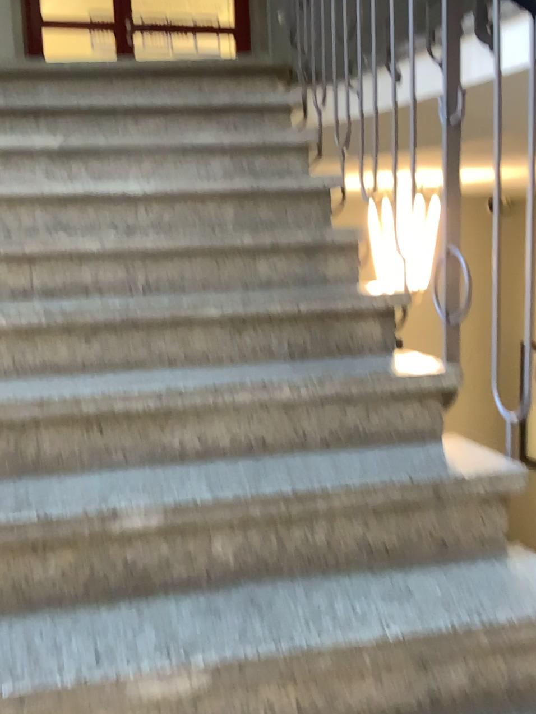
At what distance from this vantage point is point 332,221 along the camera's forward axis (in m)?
2.63

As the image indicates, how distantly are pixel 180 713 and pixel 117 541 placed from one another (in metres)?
0.35

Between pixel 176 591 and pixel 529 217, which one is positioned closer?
pixel 176 591

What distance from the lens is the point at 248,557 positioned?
1.71 metres

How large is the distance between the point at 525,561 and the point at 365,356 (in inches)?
27.8

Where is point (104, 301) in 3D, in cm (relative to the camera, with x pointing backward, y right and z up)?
(-221, -40, 14)

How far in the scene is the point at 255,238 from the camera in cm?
254

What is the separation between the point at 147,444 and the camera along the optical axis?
1.92 meters

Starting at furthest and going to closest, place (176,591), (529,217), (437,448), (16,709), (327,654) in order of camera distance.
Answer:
1. (437,448)
2. (529,217)
3. (176,591)
4. (327,654)
5. (16,709)

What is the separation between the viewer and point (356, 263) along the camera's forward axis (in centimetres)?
243

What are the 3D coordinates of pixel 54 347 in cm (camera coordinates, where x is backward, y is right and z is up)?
(-219, -52, 2)

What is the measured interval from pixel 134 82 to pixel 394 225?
157cm

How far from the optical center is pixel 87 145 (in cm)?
303

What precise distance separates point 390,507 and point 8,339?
1.02m

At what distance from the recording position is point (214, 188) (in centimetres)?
283

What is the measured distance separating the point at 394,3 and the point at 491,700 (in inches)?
97.6

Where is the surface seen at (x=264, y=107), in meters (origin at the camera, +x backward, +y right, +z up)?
(-3.31, -0.01, 0.90)

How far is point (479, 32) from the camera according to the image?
2.92 meters

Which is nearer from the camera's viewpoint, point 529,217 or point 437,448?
point 529,217

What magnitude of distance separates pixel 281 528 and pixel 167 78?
2.31m

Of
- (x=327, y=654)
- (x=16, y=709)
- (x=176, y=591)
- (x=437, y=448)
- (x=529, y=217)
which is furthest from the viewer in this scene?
(x=437, y=448)

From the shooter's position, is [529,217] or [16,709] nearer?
[16,709]

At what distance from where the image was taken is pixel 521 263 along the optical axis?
181 cm
